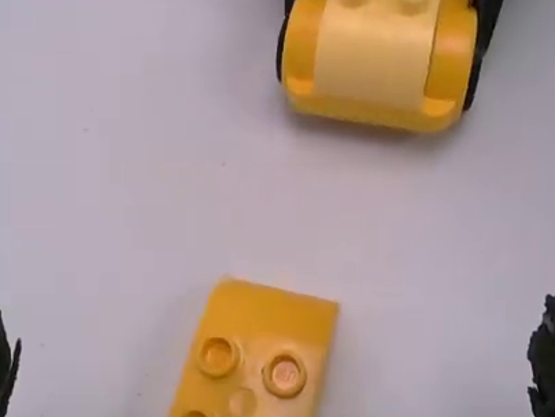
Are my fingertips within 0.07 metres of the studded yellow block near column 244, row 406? Yes.
